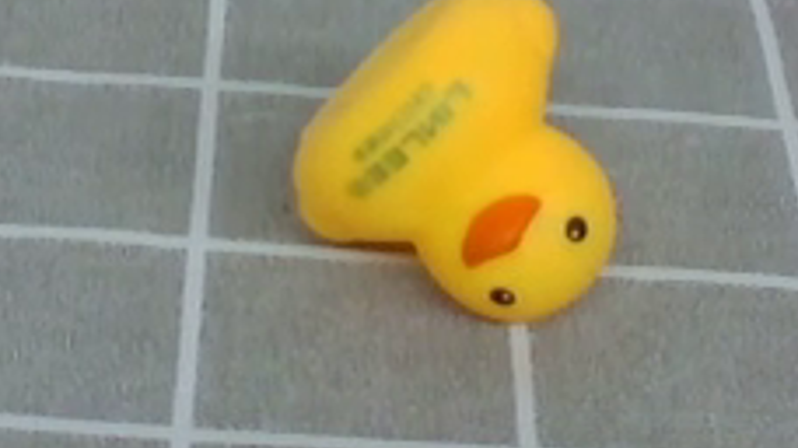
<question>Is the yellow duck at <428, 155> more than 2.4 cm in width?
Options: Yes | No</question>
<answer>Yes</answer>
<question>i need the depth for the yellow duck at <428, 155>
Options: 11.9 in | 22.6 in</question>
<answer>11.9 in</answer>
